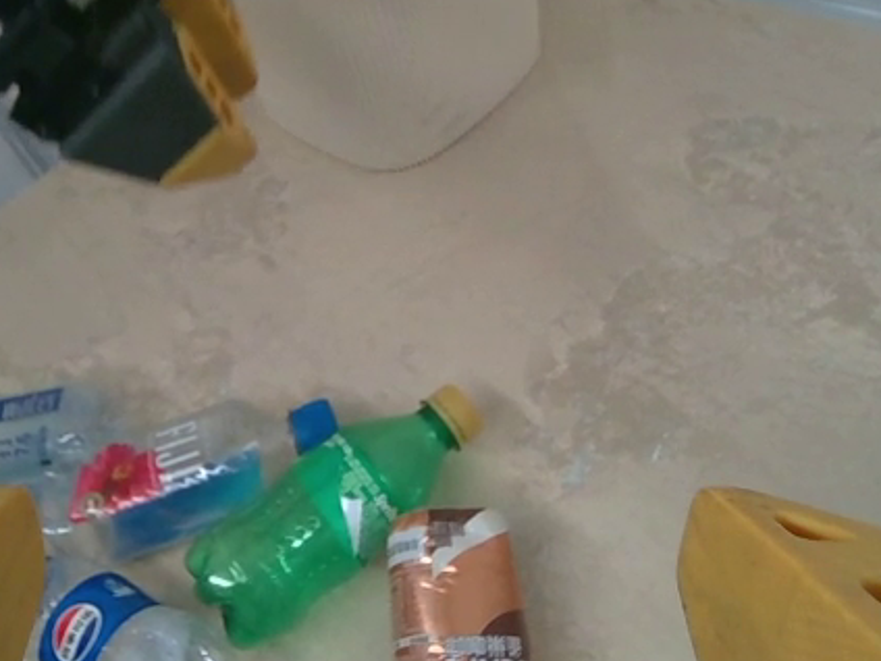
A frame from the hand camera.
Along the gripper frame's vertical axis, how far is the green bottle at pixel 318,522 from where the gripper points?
down by 224 millimeters
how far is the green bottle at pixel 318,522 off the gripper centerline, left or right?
left by 20 millimeters
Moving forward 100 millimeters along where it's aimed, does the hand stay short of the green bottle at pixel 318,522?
yes
